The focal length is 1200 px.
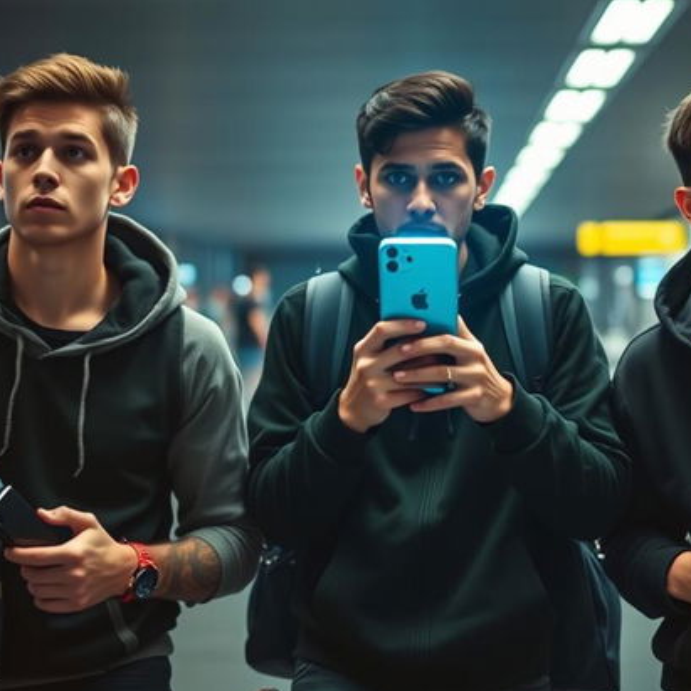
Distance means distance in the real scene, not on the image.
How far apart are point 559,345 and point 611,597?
550 millimetres

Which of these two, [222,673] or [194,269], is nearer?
[222,673]

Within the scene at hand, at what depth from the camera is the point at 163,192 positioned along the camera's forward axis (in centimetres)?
2090

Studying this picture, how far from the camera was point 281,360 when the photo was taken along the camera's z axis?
250 cm

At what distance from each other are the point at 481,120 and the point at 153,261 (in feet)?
2.63

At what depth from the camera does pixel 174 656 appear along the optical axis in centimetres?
597

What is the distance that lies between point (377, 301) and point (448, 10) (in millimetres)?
6452

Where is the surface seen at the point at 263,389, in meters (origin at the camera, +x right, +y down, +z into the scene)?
(-0.17, 0.09, 2.52)

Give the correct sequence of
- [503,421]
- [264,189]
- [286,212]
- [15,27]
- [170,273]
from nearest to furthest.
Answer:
[503,421] → [170,273] → [15,27] → [264,189] → [286,212]

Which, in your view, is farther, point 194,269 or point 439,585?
point 194,269

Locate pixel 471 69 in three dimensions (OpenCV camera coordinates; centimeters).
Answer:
(112, -245, 1054)

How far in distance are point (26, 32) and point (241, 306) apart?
10.9 meters

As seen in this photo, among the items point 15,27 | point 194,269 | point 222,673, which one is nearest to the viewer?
point 222,673

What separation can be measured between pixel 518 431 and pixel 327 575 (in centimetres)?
49

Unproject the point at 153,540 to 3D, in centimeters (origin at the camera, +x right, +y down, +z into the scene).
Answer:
(-40, 41, 253)

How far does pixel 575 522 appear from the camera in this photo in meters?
2.27

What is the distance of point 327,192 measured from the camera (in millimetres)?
20165

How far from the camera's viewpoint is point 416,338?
7.06ft

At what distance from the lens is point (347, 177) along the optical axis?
59.0 feet

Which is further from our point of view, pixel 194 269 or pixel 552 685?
pixel 194 269

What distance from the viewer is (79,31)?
9.05 m

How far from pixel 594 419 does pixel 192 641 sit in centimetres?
440

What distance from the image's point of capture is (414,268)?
2.14 metres
